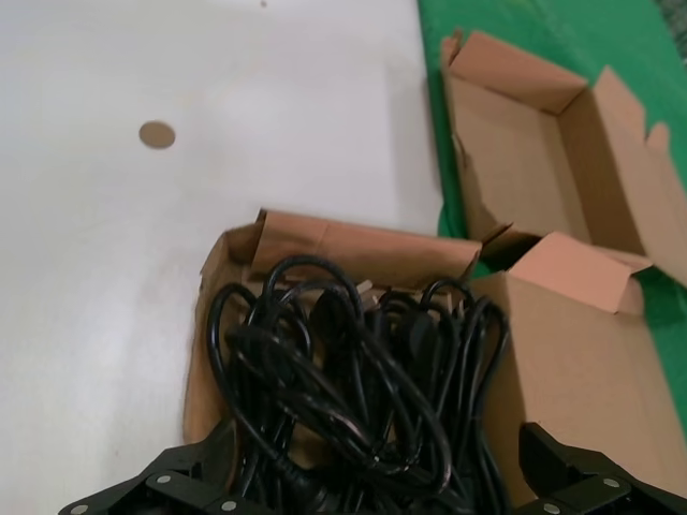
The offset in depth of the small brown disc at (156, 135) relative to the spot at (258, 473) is 95 mm.
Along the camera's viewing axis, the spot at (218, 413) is 231 mm out.
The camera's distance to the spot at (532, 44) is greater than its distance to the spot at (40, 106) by 298 mm.
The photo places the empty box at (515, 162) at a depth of 471 mm.
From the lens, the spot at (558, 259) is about 359 mm away.
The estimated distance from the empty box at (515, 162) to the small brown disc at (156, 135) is 369 mm.
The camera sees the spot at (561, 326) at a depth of 368 mm.
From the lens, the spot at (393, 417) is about 237 mm away.
